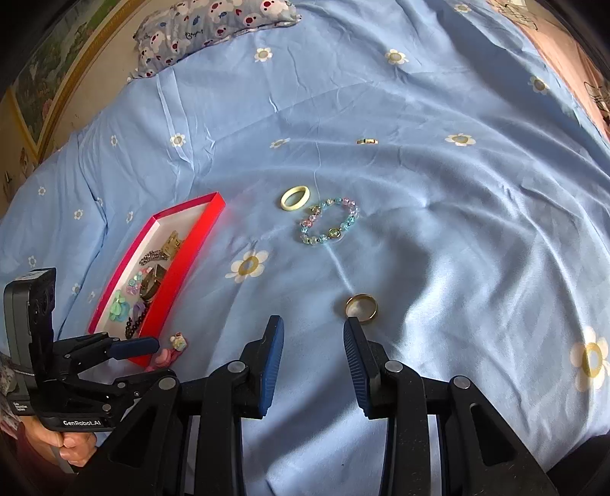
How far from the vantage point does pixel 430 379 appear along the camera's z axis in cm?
7.1

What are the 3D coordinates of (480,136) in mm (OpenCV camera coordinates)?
(253, -187, 242)

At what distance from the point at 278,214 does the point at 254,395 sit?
234 millimetres

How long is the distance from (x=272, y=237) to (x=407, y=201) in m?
0.148

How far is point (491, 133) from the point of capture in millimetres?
243

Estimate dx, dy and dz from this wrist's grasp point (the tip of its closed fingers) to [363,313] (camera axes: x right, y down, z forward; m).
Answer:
(0.035, -0.002, 0.025)

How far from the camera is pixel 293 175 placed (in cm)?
30.9

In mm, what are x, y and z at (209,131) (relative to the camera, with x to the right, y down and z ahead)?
(-265, -343, 507)

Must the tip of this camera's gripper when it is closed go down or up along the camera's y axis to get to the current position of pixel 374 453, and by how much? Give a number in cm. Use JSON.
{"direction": "down", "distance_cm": 6.9}

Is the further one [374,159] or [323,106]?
[323,106]

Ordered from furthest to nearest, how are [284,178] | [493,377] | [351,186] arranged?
[284,178] > [351,186] > [493,377]

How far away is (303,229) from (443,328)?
165 millimetres

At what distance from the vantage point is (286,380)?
0.139m

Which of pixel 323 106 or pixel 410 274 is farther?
pixel 323 106

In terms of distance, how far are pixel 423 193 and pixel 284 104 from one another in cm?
41.5

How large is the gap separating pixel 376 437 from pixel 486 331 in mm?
89

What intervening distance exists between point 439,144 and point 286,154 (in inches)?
9.74

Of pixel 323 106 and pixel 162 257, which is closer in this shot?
pixel 162 257

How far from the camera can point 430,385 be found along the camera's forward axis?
2.71 inches

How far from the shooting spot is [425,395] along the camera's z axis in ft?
0.211

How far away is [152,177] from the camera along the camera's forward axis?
56.3cm

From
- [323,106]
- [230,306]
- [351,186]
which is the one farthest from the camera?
[323,106]

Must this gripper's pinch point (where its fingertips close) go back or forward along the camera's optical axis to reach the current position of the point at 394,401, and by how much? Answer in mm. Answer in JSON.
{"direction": "back", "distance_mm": 67}

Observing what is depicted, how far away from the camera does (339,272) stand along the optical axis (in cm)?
18.6

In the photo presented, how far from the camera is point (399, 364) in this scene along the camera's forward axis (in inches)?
3.06

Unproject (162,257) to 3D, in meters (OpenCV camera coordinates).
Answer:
(-0.247, -0.007, 0.336)

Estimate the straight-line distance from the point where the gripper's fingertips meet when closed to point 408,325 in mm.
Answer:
58
